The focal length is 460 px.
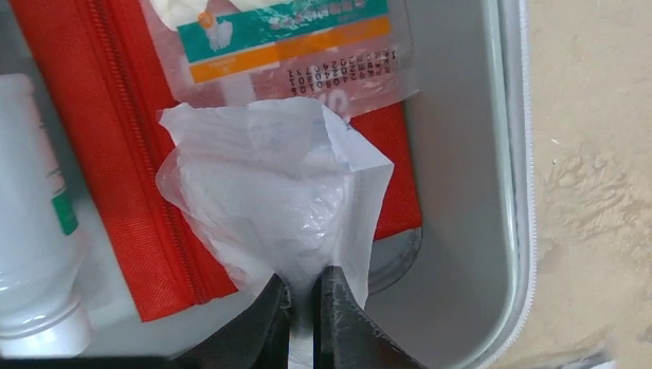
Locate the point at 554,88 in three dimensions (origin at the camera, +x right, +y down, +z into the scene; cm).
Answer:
(13.0, -5.5, 25.7)

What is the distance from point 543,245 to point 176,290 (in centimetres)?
22.4

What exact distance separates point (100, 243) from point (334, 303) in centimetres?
12.2

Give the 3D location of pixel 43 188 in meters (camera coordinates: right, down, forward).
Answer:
(-0.091, 0.001, 0.148)

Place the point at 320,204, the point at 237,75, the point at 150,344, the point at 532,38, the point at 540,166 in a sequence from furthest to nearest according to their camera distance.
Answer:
1. the point at 540,166
2. the point at 532,38
3. the point at 150,344
4. the point at 237,75
5. the point at 320,204

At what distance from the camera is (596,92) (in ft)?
0.88

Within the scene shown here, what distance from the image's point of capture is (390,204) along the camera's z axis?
21.3 cm

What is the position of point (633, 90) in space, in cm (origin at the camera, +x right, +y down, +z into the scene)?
(19.1, -5.9, 27.8)

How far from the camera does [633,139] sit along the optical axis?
11.36 inches

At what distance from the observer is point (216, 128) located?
0.15 meters

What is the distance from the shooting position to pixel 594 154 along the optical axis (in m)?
0.28

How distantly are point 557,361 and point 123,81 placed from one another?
1.090 ft

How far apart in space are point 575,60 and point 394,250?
15.1cm

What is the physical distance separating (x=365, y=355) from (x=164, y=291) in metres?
0.13

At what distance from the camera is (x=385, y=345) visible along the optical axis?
86 millimetres

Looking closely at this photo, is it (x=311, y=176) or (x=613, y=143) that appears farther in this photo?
(x=613, y=143)

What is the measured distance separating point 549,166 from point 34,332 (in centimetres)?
27.0

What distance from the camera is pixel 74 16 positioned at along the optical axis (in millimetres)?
155

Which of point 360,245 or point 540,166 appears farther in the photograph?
point 540,166

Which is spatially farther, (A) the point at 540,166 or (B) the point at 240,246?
(A) the point at 540,166

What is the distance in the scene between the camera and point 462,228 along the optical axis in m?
0.19

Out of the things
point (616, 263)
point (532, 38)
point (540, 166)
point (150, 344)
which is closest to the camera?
point (150, 344)

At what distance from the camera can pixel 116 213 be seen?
0.580 feet
